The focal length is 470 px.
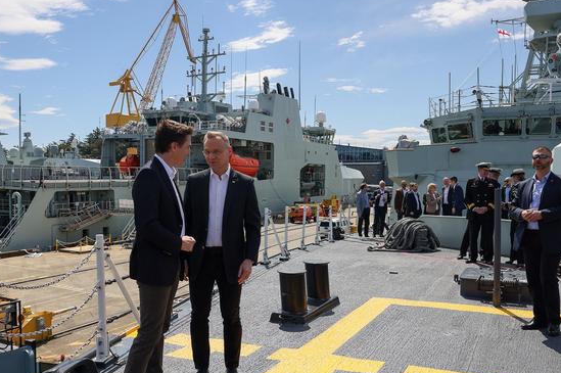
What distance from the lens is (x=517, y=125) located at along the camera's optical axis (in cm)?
1449

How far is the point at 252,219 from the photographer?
309 cm

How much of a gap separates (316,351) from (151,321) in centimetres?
165

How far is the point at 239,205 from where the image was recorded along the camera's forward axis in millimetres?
3054

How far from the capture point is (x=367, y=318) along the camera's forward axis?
4.68 meters

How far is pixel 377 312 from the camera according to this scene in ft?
16.0

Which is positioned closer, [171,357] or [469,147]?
[171,357]

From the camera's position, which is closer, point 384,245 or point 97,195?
point 384,245

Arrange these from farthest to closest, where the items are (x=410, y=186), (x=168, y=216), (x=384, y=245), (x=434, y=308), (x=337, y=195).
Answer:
(x=337, y=195), (x=410, y=186), (x=384, y=245), (x=434, y=308), (x=168, y=216)

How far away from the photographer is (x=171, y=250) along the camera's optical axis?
2599 millimetres

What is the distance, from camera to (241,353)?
3838 mm

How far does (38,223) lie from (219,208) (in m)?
20.2

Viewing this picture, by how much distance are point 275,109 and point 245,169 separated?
285 inches

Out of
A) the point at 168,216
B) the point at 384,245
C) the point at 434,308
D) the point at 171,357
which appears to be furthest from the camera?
the point at 384,245

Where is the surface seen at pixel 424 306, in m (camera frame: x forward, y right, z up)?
(5.06, 1.55, -1.29)

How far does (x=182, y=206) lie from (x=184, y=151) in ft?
1.09

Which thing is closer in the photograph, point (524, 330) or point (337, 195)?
point (524, 330)

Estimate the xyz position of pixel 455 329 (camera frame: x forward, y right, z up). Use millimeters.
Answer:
(4253, 1584, -1297)

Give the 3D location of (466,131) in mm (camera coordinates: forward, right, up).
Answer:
(15309, 6106, 1812)

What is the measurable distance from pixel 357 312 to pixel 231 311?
2.20m

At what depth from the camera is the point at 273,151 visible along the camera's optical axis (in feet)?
104

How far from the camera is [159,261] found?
2619 millimetres

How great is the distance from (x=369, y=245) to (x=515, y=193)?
526cm
